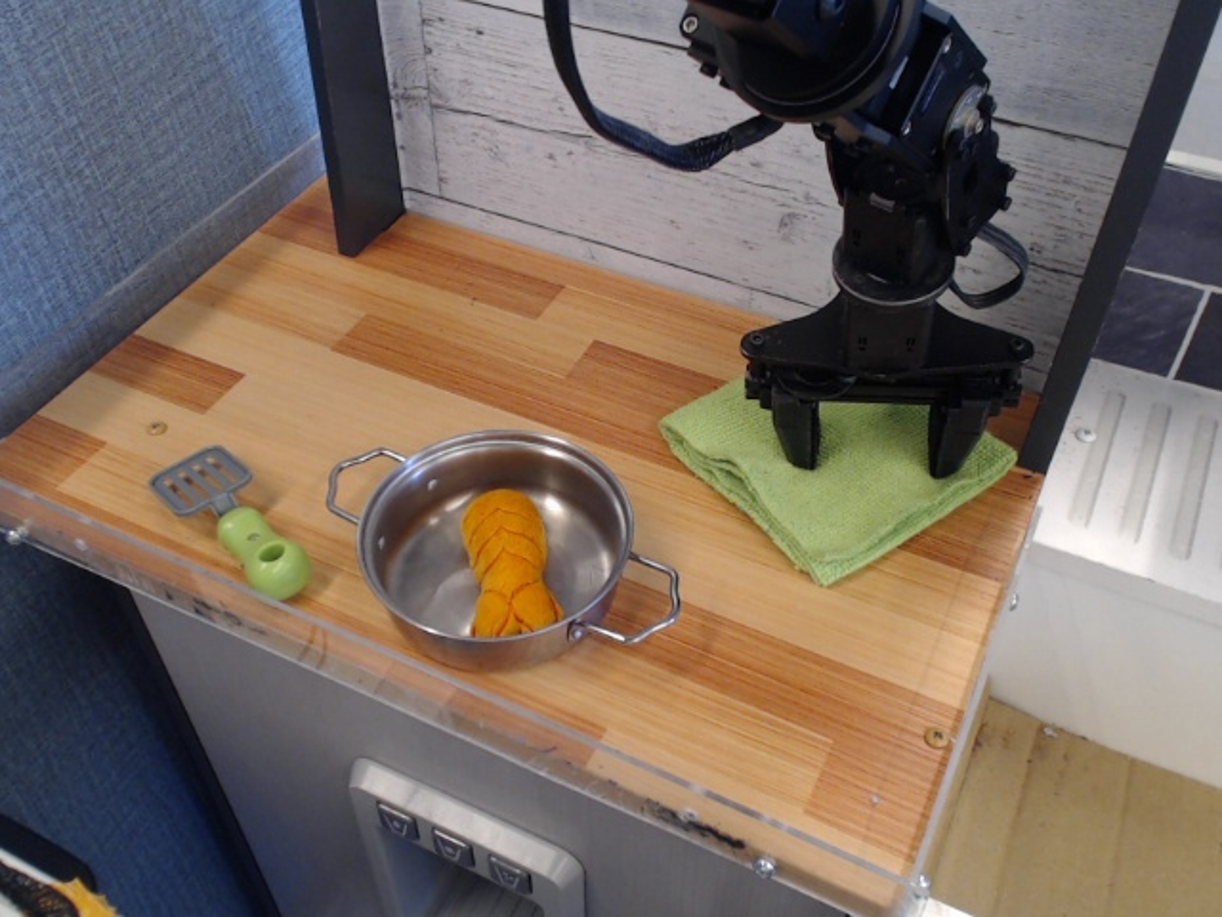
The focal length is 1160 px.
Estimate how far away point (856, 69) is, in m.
0.264
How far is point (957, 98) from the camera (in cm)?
31.8
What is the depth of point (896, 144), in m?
0.304
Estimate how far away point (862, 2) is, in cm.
25.9
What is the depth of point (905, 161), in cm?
31.8
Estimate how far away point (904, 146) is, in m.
0.306
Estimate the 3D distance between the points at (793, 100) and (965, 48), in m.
0.069
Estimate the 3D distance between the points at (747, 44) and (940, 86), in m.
0.070
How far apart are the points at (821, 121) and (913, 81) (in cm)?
4.6
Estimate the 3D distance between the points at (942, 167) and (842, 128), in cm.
4.2
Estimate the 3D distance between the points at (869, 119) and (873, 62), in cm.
3.7
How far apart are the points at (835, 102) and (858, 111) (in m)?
0.007
